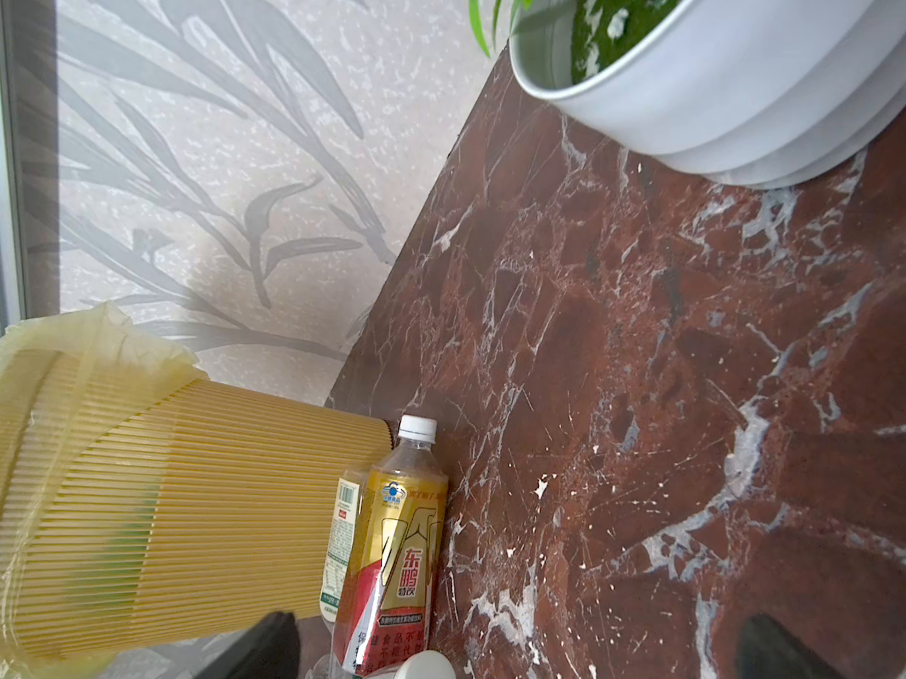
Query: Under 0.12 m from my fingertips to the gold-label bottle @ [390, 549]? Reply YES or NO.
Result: NO
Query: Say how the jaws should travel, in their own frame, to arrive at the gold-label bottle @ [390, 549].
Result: left: 0.087 m, then down: 0.172 m, then forward: 0.186 m
